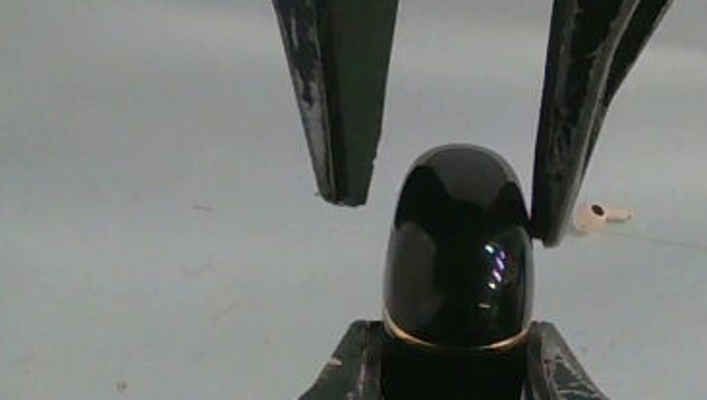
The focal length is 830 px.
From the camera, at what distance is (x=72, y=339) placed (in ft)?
1.364

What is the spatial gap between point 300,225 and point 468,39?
0.168 m

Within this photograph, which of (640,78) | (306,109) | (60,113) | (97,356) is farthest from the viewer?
(60,113)

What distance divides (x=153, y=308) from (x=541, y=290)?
18.9 cm

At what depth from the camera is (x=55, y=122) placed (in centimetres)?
51.1

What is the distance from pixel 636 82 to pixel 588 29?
1.278 ft

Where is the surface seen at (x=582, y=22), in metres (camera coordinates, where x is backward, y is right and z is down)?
(-0.114, 0.032, -0.025)

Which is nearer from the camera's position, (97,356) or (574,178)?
(574,178)

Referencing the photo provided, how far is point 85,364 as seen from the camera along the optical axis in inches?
15.96

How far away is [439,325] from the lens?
12.1 cm

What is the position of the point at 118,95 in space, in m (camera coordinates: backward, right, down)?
(-0.520, -0.136, -0.061)

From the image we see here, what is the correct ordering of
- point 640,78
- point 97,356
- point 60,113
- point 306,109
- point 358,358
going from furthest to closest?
point 60,113
point 640,78
point 97,356
point 306,109
point 358,358

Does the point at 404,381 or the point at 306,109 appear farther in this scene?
the point at 306,109

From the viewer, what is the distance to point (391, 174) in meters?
0.455

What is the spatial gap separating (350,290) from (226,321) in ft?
0.199

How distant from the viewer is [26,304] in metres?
0.432

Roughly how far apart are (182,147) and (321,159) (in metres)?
0.351

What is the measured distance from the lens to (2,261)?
1.479ft

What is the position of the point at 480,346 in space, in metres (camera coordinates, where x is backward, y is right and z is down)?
(-0.121, 0.019, 0.022)

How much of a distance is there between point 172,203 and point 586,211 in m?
0.218

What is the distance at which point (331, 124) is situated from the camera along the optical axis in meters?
0.142

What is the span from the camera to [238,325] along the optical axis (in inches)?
16.04

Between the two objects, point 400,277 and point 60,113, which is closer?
point 400,277
